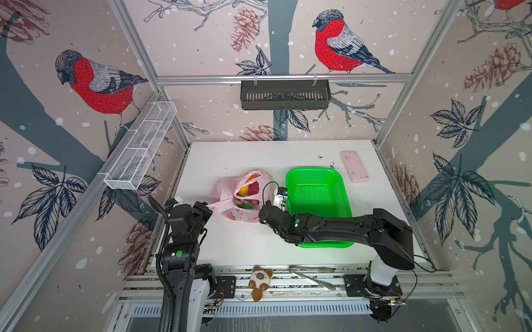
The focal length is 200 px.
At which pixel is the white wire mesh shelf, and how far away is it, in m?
(136, 152), 0.779 m
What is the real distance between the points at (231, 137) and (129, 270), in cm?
80.5
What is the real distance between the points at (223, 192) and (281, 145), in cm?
58.2
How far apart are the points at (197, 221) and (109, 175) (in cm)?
32.5
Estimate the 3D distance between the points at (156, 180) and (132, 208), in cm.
19.5
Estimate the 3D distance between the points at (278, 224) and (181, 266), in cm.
27.7
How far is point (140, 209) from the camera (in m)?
0.86
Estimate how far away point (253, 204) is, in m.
0.94
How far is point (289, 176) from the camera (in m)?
0.98
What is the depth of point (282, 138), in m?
1.28
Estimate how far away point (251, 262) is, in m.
0.81
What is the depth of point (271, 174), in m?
1.08
